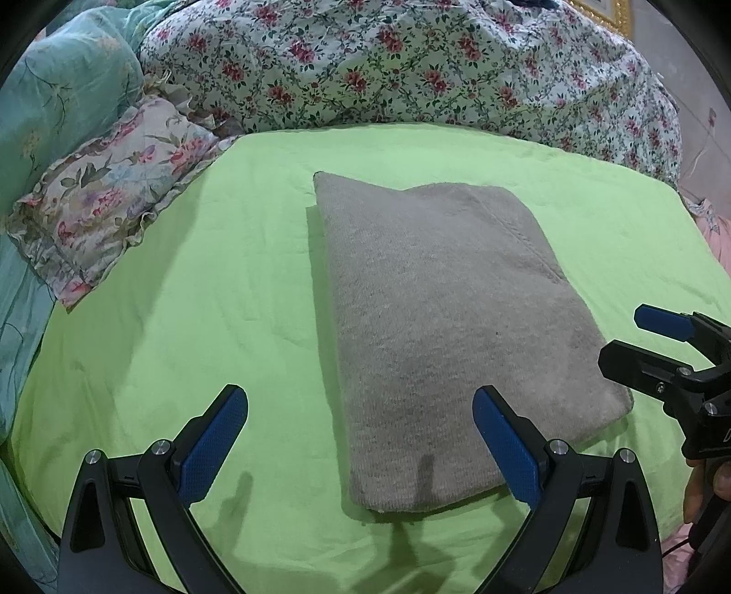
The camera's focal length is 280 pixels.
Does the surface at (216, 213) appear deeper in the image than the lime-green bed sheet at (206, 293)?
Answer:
Yes.
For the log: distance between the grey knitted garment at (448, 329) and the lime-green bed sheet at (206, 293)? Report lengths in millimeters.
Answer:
Approx. 242 mm.
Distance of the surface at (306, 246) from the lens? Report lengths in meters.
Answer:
Approx. 0.30 m.
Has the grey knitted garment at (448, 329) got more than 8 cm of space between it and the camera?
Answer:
Yes.
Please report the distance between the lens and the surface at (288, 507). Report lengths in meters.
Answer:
Approx. 0.15 m.
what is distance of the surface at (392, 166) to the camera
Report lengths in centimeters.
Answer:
Approx. 37 cm.
